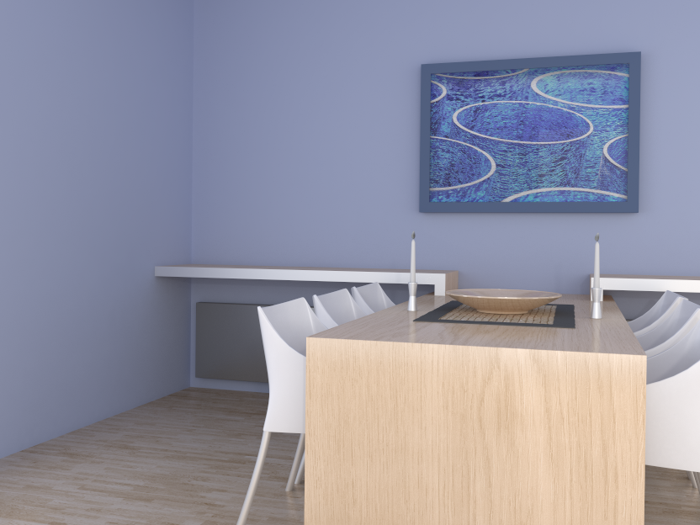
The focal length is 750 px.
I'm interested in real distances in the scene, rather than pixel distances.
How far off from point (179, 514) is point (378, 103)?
282 cm

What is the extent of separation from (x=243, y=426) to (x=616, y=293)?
2.24m

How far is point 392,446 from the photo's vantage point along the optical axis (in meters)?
2.29

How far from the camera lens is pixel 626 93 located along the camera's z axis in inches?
165

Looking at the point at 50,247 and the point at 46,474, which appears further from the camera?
the point at 50,247

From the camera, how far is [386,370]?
2290 mm

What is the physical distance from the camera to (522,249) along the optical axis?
4.44 metres

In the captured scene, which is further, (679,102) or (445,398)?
(679,102)

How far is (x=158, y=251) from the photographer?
15.4 ft

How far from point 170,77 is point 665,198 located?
310 centimetres

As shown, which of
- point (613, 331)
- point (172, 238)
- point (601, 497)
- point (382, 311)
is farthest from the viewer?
point (172, 238)

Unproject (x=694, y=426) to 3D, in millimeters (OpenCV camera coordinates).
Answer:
(1003, 478, 2185)

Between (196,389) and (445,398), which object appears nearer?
(445,398)

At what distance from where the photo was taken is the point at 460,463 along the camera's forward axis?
2.23m

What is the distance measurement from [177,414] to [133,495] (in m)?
1.36

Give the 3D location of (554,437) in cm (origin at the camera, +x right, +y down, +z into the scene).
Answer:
(58, 50, 215)

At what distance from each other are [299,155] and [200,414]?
174 cm

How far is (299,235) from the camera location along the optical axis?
15.9 feet

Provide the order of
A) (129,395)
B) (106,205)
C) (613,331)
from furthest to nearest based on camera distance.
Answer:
(129,395) > (106,205) > (613,331)

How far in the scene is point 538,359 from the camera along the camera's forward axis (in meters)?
2.16

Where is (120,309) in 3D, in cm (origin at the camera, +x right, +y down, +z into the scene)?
(-132, 27, 432)

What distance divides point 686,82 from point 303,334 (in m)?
2.71

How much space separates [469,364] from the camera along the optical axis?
2.21 metres
